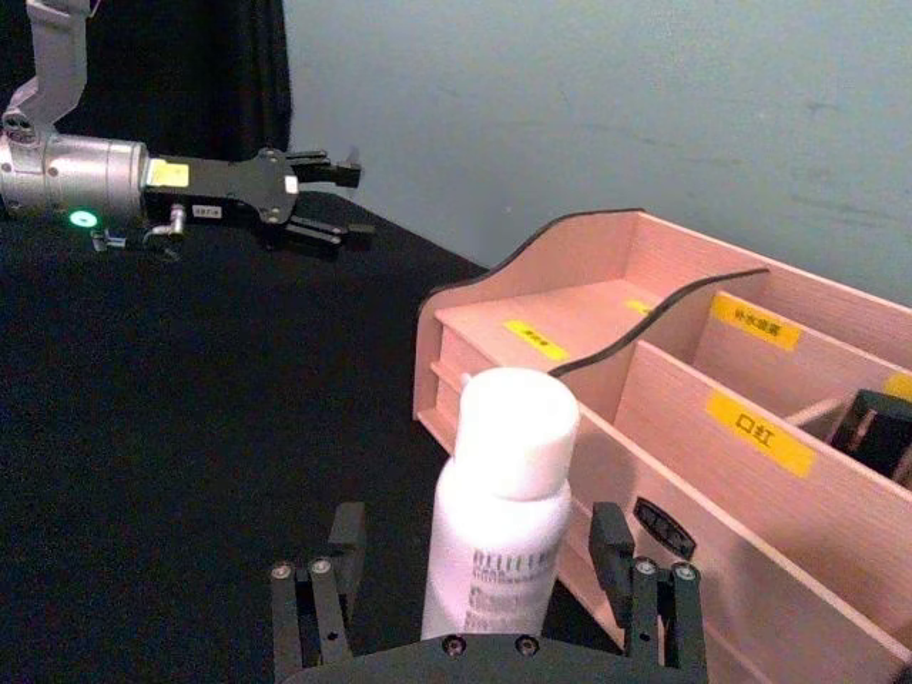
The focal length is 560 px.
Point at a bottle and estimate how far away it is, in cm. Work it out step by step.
Pixel: (502, 499)
Opposite edges: (434, 500), (569, 513)
Span in pixels = √((569 - 434)² + (513 - 500)²) = 136 px
True span ≈ 4.1 cm
Distance = focal length × true span / span in pixels = 560 × 4.1 / 136 = 16.9 cm
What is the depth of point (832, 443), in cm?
24.7
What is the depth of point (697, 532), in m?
0.214
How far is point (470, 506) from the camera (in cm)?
16.5
